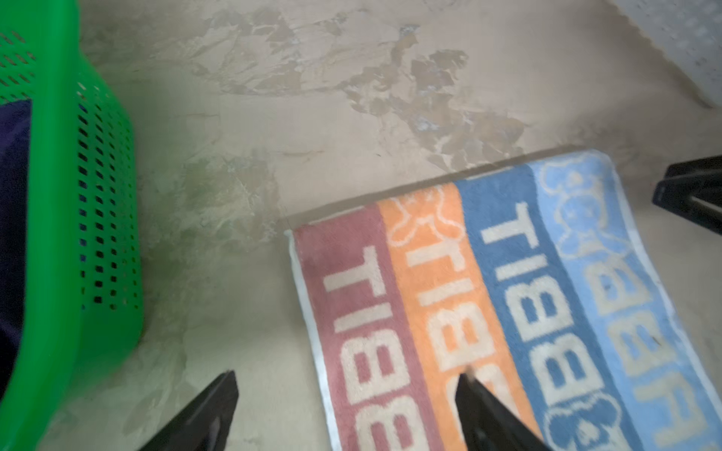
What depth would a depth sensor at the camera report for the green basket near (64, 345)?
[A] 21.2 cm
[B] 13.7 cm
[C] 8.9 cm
C
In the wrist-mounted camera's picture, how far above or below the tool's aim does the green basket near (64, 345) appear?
Up 1.0 cm.
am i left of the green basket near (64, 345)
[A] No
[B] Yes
A
